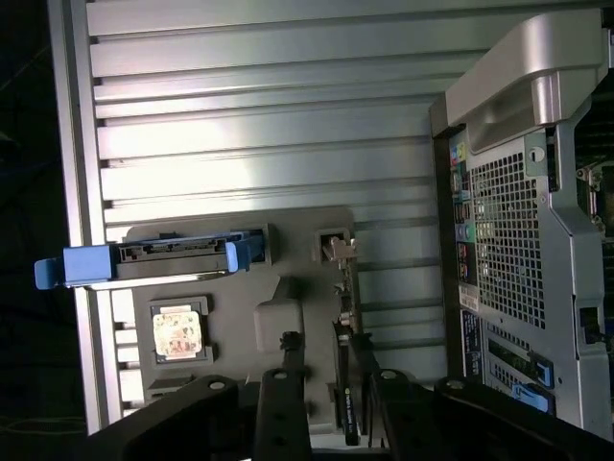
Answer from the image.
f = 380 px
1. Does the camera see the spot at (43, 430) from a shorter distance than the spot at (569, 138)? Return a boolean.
false
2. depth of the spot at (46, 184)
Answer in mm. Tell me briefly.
Looks like 1188 mm.
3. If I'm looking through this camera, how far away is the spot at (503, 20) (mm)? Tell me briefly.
The camera is 356 mm from the spot at (503, 20).
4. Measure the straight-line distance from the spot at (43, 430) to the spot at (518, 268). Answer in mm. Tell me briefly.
Straight line: 1523 mm.
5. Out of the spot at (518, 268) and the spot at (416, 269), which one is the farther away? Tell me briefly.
The spot at (416, 269), it's more distant.
